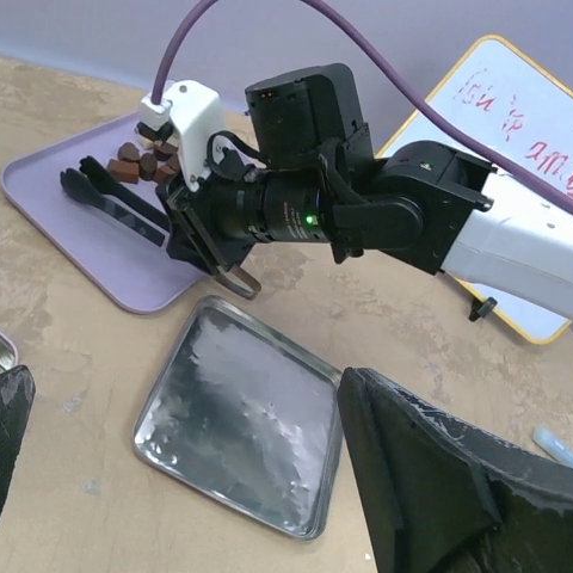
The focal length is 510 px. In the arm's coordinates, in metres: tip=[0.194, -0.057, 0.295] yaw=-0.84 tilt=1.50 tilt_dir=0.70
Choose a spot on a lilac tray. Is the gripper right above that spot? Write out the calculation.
Lilac tray: at (129, 267)
Where the gripper would land: (55, 560)
Offset right in the picture: about 0.021 m
Offset up in the picture: about 0.269 m
Picture right, in the arm's axes = (cos(yaw), sin(yaw)) = (cos(-0.84), sin(-0.84)) = (0.667, -0.745)
Picture up, in the arm's axes = (-sin(yaw), cos(yaw)) = (0.745, 0.667)
Move = offset right * picture right + offset up * picture up = 0.021 * (0.667, -0.745) + 0.269 * (0.745, 0.667) = (0.214, 0.164) m
New position = tip + move = (0.194, -0.057) + (0.214, 0.164) = (0.408, 0.107) m
Length of the move = sqrt(0.214^2 + 0.164^2) = 0.270 m
Lined up (within 0.02 m)? 0.270 >= 0.02, so no
